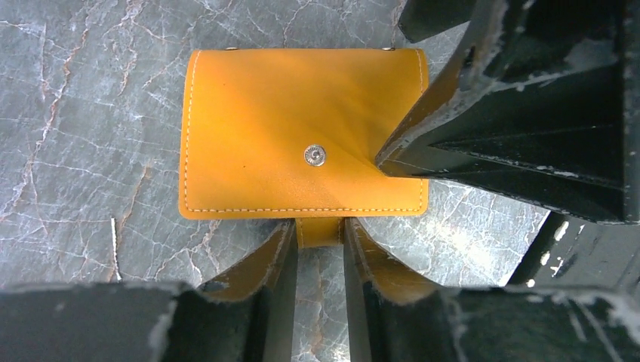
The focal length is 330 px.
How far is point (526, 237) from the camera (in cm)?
16.2
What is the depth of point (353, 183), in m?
0.14
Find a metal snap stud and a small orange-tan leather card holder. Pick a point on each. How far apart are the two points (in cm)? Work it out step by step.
Metal snap stud: at (314, 152), depth ≈ 13.4 cm
Small orange-tan leather card holder: at (278, 101), depth ≈ 13.5 cm
Difference across the image ≈ 2.6 cm
Depth difference = 13.5 - 13.4 = 0.1 cm
Total distance = sqrt(difference across the image^2 + depth difference^2) = sqrt(2.6^2 + 0.1^2) = 2.6 cm
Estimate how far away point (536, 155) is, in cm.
8.2
